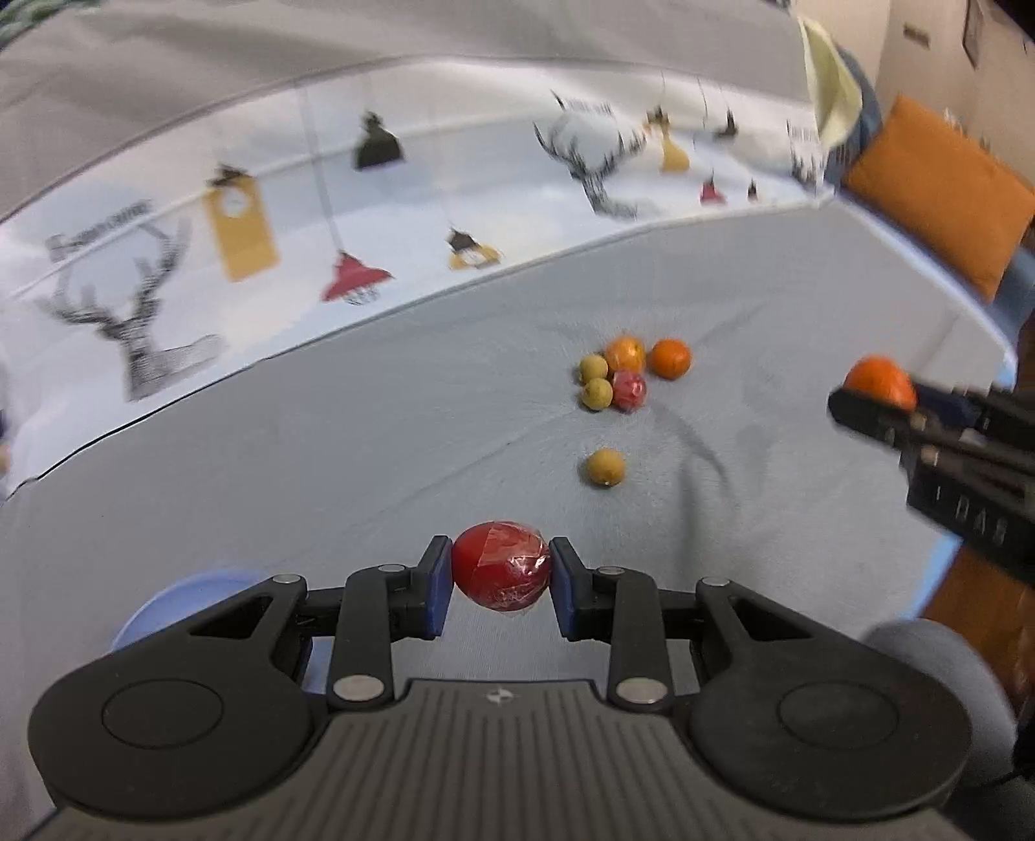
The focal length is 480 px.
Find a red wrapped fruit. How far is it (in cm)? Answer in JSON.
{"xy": [502, 574], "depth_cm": 12.9}
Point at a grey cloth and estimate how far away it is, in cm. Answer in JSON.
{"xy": [324, 466], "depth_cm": 34.5}
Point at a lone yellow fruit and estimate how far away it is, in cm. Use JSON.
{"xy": [605, 468], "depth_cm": 33.7}
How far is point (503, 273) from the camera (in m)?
0.514
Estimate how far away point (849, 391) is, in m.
0.166
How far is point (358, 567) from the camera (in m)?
0.295
